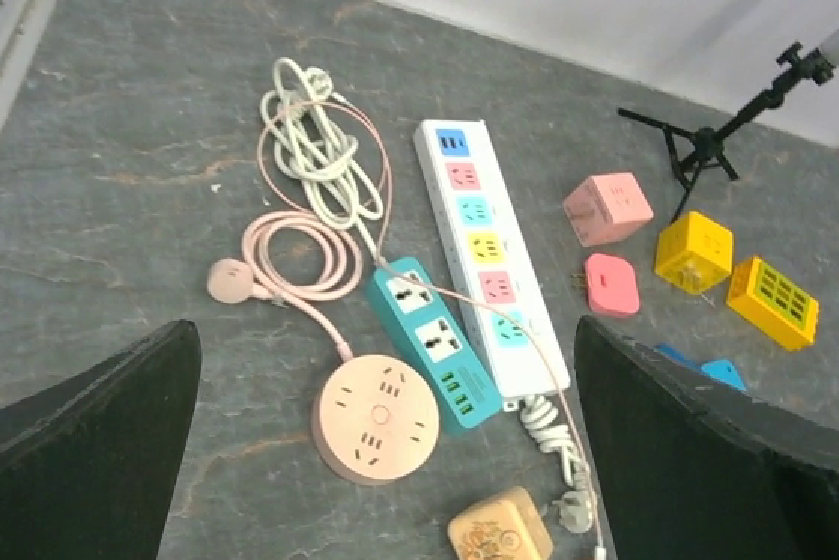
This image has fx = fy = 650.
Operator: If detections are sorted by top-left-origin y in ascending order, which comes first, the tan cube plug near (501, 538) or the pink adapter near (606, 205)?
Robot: The pink adapter
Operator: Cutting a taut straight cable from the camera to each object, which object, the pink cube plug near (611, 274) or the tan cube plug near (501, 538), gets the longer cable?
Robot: The pink cube plug
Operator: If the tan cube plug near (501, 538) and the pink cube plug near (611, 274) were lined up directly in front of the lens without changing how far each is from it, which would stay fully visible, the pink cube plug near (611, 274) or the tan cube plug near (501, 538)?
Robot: The tan cube plug
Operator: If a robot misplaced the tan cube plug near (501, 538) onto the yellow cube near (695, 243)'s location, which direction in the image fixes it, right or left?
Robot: Left
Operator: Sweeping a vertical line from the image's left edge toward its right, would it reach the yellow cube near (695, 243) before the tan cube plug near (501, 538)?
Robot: No
